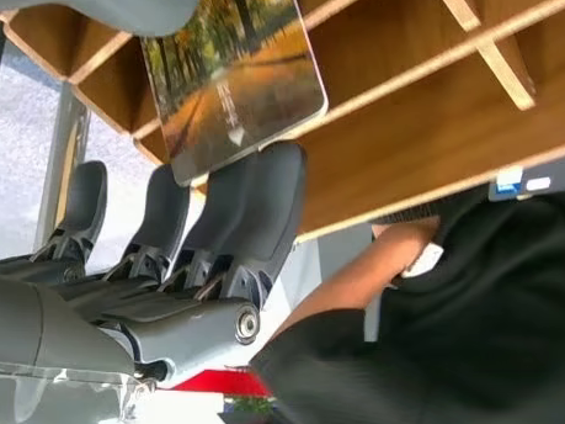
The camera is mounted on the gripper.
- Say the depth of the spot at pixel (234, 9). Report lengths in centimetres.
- I'd estimate 13.1 centimetres.
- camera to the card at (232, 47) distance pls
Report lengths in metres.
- Estimated at 0.132 metres.
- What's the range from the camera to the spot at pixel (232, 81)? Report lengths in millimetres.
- It's roughly 132 millimetres from the lens.
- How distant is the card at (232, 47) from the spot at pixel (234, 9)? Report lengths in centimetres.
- About 1.0 centimetres, straight-line.
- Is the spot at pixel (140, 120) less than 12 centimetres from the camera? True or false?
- false
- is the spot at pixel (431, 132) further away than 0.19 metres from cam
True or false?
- false
